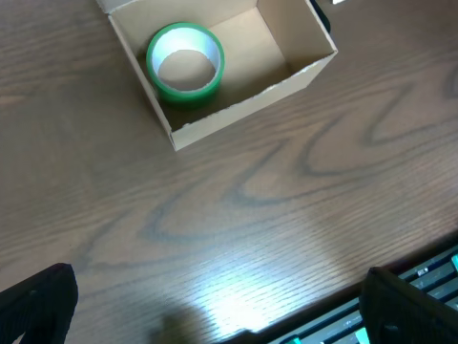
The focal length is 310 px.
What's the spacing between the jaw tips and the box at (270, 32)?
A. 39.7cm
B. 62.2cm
A
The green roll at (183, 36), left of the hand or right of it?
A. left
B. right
A
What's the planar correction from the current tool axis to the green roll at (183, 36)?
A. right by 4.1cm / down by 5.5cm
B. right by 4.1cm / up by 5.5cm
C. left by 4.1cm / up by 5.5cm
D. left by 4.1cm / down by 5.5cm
C
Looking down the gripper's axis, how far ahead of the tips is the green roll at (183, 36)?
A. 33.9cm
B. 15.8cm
A
